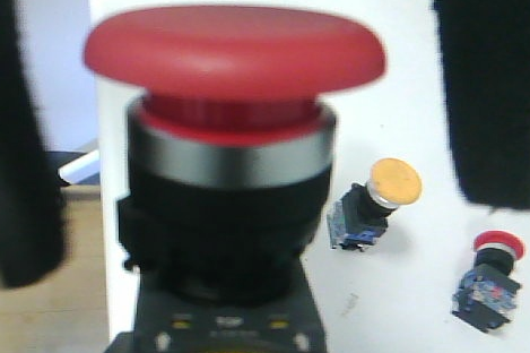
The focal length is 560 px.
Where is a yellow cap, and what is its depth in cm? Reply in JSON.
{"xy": [396, 180], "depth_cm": 38.6}
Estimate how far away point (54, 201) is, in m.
0.080
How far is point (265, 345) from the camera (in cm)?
8.1
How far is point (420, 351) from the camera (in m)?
0.416
